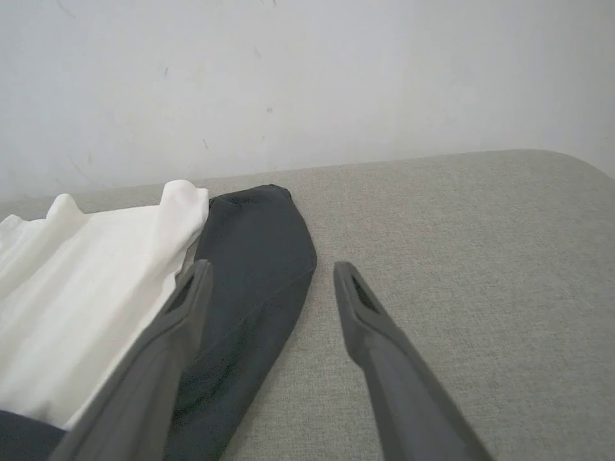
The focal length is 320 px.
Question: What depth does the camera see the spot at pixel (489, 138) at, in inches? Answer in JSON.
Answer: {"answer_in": 24.1}

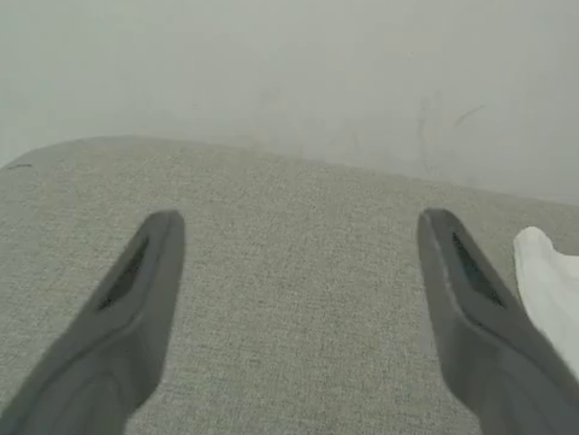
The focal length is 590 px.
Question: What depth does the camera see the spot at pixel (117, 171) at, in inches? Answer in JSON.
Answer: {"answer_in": 15.5}

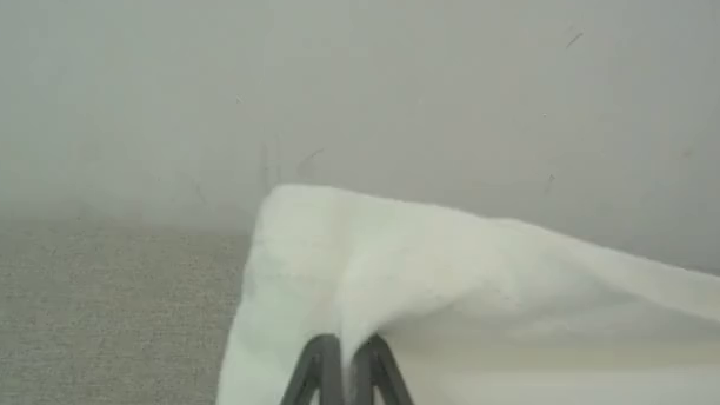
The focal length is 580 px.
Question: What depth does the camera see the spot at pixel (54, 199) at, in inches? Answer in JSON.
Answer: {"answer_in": 20.4}

